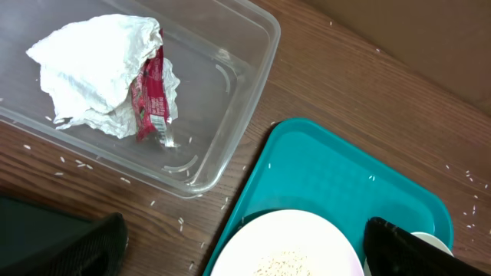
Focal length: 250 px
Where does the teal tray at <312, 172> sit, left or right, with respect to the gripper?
Going by the photo, right.

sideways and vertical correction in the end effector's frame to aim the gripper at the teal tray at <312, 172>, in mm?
Move the gripper 88mm to the right and 112mm down.

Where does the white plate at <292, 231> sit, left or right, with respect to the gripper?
Going by the photo, right.

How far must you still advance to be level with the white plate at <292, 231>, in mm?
142mm from the fingertips.

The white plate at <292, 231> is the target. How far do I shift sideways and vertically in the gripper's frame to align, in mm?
Go 54mm to the right and 152mm down.

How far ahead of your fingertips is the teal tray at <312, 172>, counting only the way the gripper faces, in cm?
Around 20.5cm to go.

